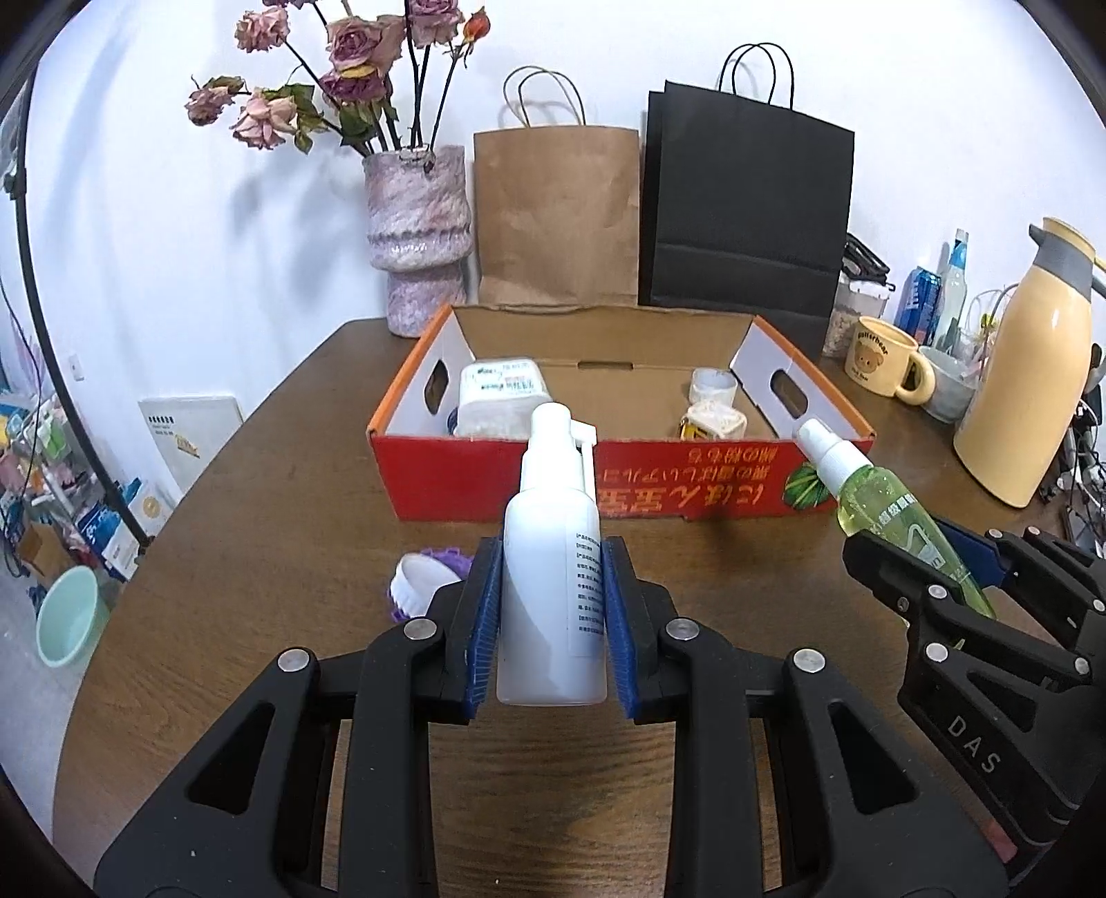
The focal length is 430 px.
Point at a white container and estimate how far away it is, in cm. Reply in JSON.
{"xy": [551, 609], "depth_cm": 9.6}
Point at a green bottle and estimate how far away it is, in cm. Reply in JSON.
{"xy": [873, 500], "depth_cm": 12.3}
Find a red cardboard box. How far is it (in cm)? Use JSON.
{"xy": [620, 366], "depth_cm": 44.0}
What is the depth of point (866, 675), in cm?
16.0
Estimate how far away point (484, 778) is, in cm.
13.8
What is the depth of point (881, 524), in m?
0.116
